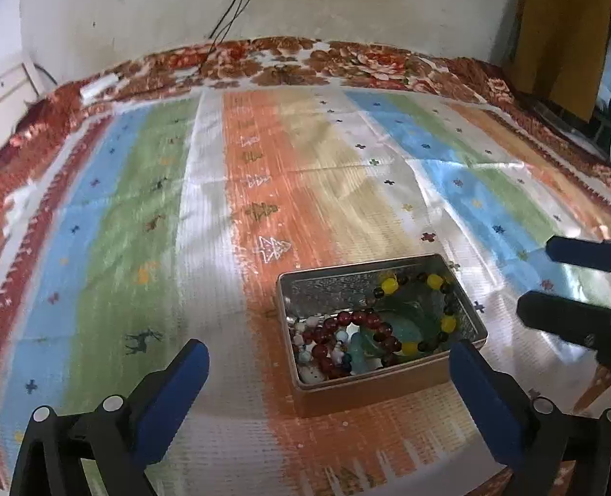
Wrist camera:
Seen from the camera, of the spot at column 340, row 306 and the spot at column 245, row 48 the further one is the spot at column 245, row 48.
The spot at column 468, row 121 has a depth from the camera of 71.3 centimetres.
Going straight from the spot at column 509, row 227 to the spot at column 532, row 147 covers 54.7 centimetres.
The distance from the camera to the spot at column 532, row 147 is 67.7 centimetres.
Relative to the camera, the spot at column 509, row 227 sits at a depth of 38.4 centimetres.
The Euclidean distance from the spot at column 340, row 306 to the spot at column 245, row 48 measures 100.2 centimetres.
